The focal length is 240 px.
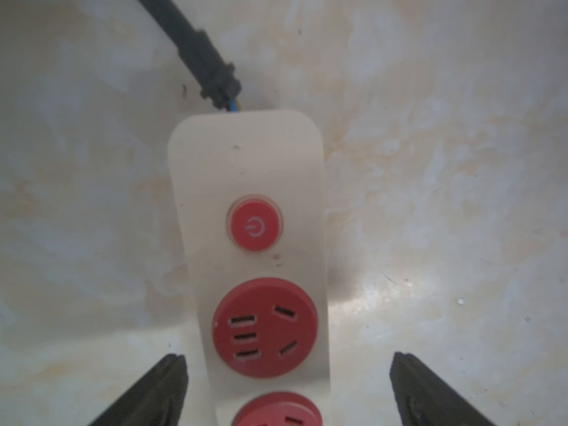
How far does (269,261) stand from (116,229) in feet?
0.22

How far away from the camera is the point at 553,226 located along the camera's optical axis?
11.9 centimetres

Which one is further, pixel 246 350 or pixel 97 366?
pixel 97 366

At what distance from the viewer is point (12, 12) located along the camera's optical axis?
7.7 centimetres

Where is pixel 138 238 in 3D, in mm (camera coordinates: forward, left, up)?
(96, 59, -10)

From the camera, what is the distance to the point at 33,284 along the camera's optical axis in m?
0.09

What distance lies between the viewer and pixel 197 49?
8.2 cm

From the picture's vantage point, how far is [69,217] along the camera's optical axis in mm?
91

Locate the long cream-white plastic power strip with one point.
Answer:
(246,166)

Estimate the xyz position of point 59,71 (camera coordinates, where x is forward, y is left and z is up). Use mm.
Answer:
(81, 76, 45)

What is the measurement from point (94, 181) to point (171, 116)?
0.123 ft

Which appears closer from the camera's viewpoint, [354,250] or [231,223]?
[231,223]

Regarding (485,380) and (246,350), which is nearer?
(246,350)

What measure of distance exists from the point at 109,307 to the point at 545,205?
20.6 centimetres

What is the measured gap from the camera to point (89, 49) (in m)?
0.08

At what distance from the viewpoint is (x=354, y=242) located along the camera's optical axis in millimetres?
108

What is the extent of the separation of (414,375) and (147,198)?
112 millimetres

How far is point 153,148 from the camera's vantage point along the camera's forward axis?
90 mm
